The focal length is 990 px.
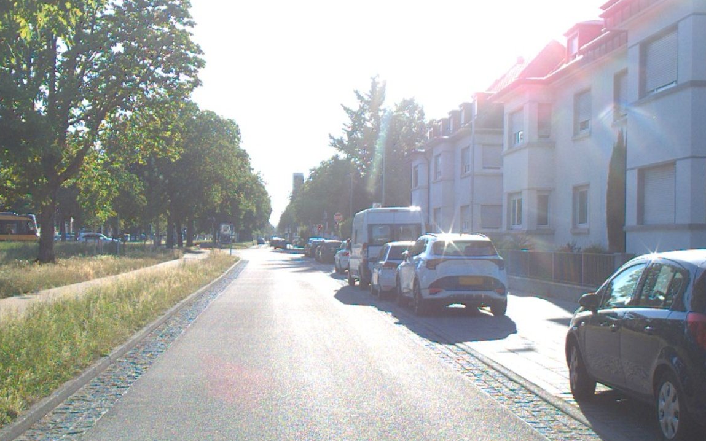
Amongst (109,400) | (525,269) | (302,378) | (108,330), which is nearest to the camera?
(109,400)

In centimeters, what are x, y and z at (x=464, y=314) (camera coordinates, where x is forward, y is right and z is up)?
(2088, 233, -188)

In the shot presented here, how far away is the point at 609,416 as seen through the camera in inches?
358

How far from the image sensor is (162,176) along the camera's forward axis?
63666 millimetres

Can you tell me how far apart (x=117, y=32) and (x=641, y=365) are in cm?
2572

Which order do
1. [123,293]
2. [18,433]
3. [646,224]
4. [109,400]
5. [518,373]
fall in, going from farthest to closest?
1. [646,224]
2. [123,293]
3. [518,373]
4. [109,400]
5. [18,433]

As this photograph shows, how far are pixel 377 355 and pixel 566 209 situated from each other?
23.6 metres

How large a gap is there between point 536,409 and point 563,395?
92 centimetres

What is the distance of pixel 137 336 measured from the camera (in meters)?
14.7

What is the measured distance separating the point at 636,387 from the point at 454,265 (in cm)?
1132

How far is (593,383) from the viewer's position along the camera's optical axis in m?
10.1

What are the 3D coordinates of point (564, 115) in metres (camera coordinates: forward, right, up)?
(35.91, 7.55, 3.57)

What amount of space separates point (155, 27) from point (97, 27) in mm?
2071

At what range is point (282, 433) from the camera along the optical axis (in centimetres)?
792

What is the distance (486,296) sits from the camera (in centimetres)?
2008

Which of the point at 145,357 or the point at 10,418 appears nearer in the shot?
the point at 10,418

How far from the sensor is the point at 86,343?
1312cm

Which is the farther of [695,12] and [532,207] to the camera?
[532,207]

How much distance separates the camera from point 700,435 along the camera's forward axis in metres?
7.57

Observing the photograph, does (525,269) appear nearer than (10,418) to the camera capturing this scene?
No

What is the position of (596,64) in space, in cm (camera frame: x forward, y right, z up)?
(3253, 783, 477)

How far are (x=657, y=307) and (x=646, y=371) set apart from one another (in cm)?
53

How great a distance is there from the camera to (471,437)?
8028 mm
